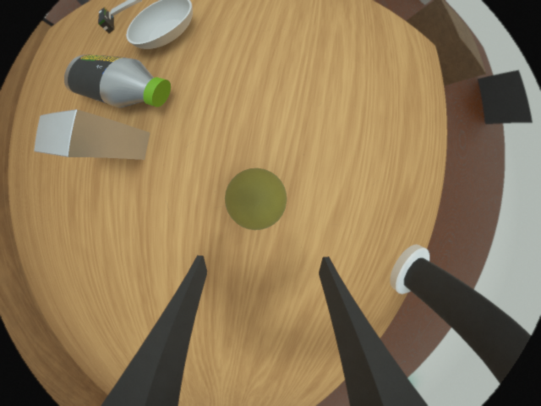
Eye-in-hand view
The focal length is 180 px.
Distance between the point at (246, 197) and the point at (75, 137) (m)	0.140 metres
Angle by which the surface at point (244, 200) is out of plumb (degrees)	69 deg
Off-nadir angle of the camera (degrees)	12 deg
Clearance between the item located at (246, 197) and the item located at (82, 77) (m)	0.111 metres
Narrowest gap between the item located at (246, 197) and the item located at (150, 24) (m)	0.188 metres
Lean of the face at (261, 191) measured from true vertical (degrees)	68 deg
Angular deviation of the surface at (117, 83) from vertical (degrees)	61 deg
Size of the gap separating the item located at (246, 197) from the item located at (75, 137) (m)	0.109 metres
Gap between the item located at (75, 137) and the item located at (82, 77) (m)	0.023 metres
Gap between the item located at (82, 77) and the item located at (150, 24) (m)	0.020 metres
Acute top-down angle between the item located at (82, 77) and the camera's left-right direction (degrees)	26 deg
